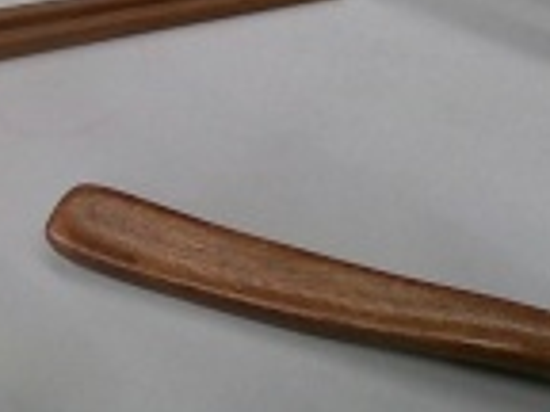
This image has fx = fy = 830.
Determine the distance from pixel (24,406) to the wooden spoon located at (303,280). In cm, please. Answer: 5.2
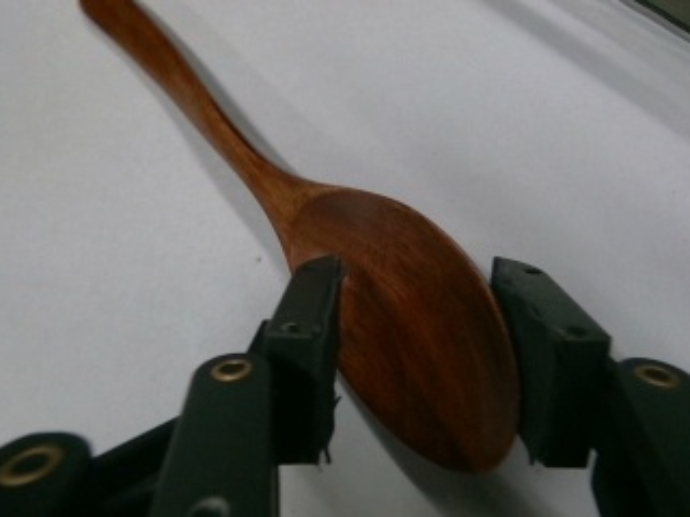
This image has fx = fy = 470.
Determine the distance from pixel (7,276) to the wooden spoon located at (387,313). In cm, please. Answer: 10.7
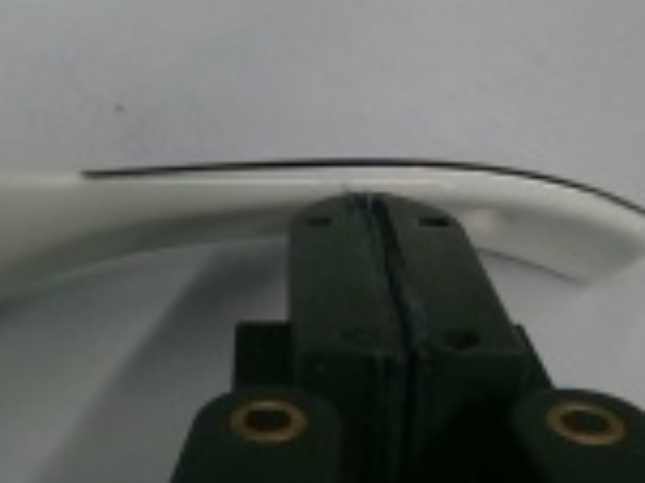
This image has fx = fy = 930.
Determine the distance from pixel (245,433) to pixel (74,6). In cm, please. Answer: 8.7
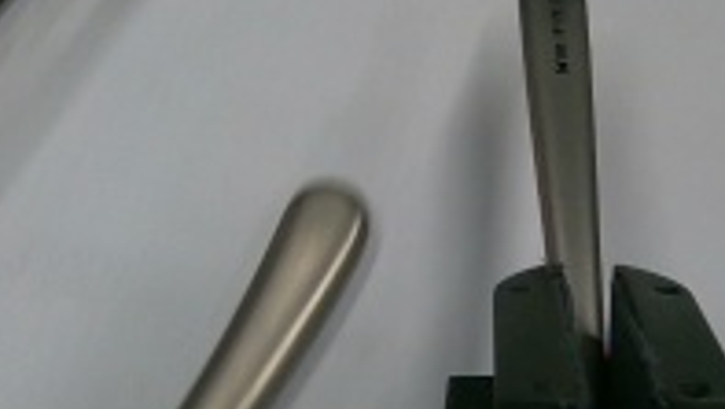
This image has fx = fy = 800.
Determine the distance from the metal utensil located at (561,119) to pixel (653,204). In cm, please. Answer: 6.3
